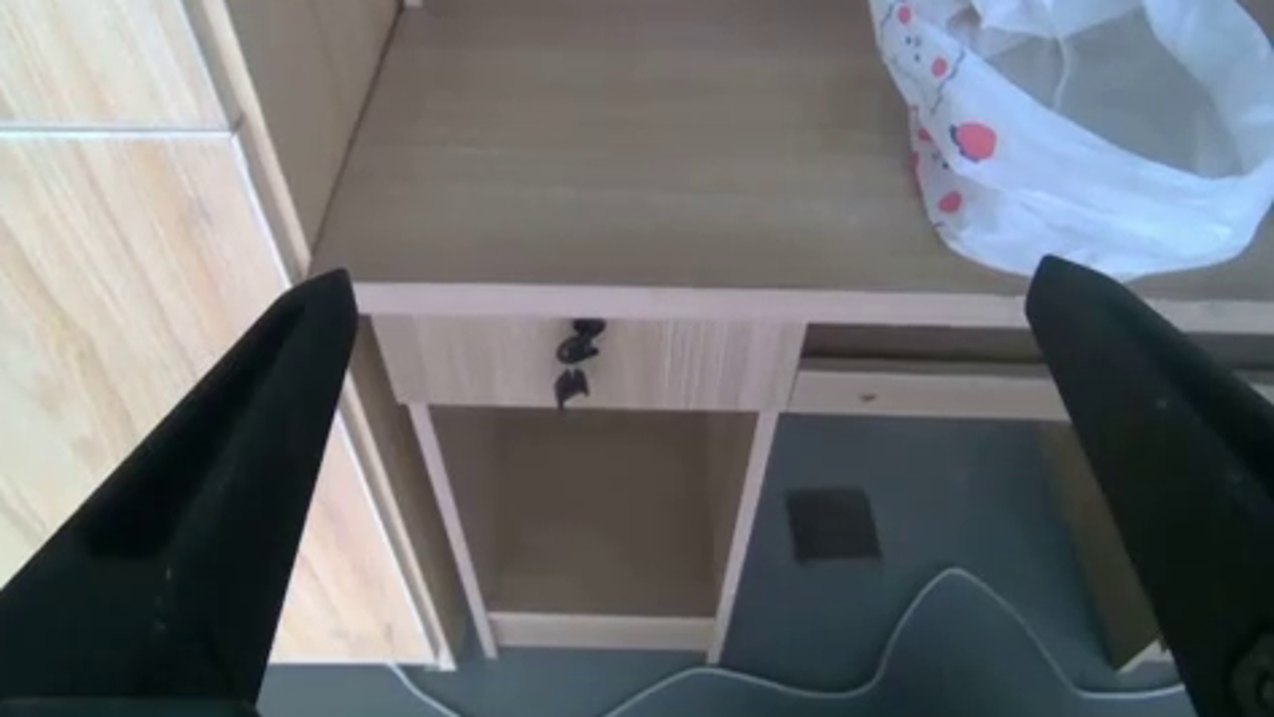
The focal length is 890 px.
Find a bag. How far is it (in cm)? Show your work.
Location: (1078, 87)
Opposite edges: (909, 118), (1267, 39)
Span in pixels = sqrt((1267 - 909)**2 + (118 - 39)**2) = 367 px
Actual span ~ 24.9 cm
Depth = focal length * actual span / span in pixels = 890 * 24.9 / 367 = 60.4 cm
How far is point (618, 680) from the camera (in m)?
1.047
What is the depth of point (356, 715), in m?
1.024
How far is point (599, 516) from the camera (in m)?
1.049
